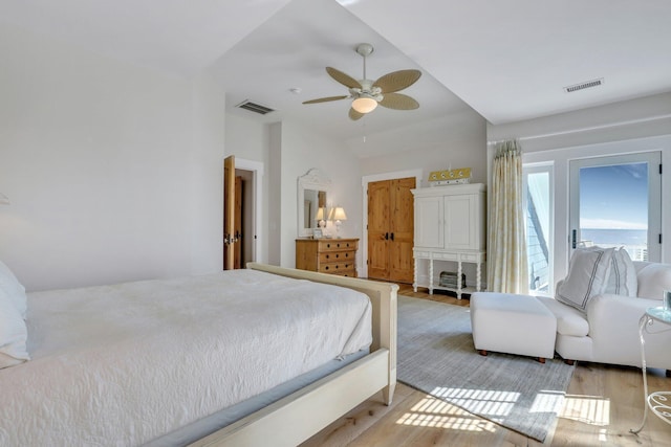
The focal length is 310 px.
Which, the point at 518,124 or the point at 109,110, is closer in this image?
the point at 109,110

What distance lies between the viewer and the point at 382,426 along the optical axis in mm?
1728

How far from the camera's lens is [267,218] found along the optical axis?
5203mm

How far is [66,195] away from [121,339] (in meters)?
2.13

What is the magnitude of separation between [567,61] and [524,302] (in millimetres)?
2091

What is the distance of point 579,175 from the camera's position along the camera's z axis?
3.81m

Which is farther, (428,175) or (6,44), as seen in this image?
(428,175)

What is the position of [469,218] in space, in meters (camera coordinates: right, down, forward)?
(2.00, -0.08, 4.64)

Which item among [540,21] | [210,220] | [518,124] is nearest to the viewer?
[540,21]

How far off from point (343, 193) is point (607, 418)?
494cm

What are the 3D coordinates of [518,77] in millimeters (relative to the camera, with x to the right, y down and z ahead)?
(1724, -1373, 2930)

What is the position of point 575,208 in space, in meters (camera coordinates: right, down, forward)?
(2.96, -0.18, 3.84)

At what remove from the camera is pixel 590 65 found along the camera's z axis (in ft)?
8.79

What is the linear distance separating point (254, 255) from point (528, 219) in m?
4.07

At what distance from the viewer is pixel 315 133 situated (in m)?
5.59

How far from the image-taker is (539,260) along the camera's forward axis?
414cm

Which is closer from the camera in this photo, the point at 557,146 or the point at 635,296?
the point at 635,296

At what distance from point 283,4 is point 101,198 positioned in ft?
7.17

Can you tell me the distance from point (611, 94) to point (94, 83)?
5.01 m

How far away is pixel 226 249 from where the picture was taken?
12.4 ft

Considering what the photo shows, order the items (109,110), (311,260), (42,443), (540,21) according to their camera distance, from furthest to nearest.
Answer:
(311,260) → (109,110) → (540,21) → (42,443)

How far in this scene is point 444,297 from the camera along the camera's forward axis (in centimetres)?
480

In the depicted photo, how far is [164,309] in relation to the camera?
1.51 metres
